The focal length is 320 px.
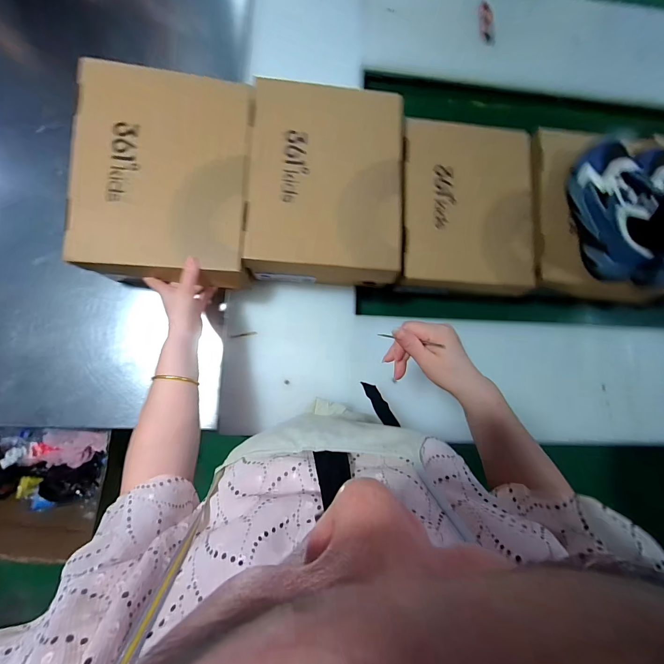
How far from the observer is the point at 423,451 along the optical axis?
0.311 m

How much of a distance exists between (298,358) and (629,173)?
656 millimetres

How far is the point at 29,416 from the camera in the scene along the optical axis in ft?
1.827

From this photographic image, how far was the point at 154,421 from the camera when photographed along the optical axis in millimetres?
403

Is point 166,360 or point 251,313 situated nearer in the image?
point 166,360

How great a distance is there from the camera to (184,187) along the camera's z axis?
1.640ft

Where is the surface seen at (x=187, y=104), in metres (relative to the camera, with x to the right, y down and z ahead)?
(-0.225, -0.354, 0.502)

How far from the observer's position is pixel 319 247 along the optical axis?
532 mm

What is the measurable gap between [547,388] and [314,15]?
99.6cm

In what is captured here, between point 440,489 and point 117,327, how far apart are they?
0.582 metres

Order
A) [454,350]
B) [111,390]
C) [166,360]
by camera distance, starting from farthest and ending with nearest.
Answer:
[111,390], [166,360], [454,350]

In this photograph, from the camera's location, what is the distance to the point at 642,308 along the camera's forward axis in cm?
73.9

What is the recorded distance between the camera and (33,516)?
956 millimetres

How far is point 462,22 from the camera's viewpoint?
719 mm

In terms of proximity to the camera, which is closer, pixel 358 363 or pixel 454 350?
pixel 454 350

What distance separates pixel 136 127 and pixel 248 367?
16.50 inches

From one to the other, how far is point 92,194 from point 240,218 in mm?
214

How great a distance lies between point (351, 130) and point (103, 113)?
0.377 metres

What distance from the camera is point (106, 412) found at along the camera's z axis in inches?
22.23

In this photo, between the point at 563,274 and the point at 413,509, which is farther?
the point at 563,274

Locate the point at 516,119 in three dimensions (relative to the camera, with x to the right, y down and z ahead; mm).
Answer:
(423, -487, 739)

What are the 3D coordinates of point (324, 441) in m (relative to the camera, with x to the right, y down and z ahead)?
(-0.007, 0.105, 0.311)

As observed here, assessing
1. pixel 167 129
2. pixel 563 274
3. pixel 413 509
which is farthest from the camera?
pixel 563 274
